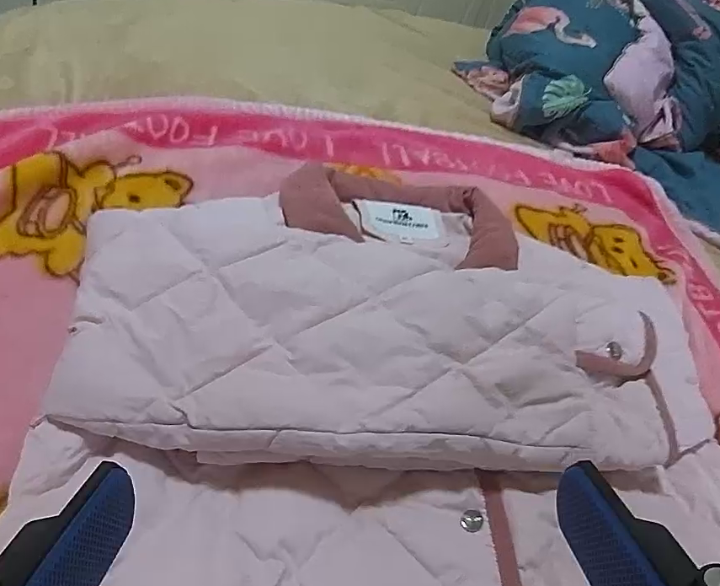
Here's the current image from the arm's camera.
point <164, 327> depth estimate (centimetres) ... 30
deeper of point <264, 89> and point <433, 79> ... point <433, 79>
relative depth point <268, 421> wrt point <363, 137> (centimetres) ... -41
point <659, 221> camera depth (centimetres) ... 74
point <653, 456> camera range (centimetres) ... 31
